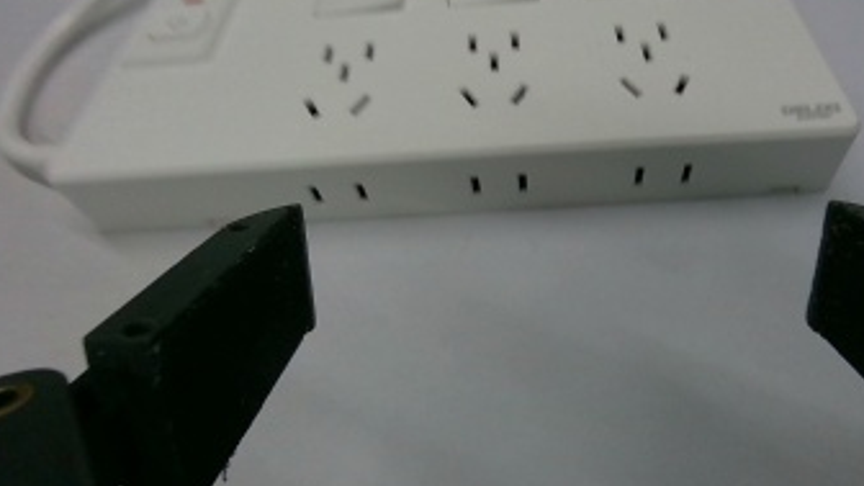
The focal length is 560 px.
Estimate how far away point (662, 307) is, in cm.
13.8
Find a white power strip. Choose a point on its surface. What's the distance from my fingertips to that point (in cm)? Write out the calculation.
Where the fingertips would meet: pixel (555, 220), depth ≈ 11.2 cm
White power strip: pixel (567, 83), depth ≈ 15.4 cm
Forward = object depth - fingertip depth = 15.4 - 11.2 = 4.2 cm
Right of the fingertips ≈ 0.7 cm
Down from the fingertips ≈ -3.5 cm
Total distance = √(forward² + right² + down²) = √(4.2² + 0.7² + (-3.5)²) = 5.5 cm
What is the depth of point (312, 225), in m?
0.16
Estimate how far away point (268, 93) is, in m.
0.16
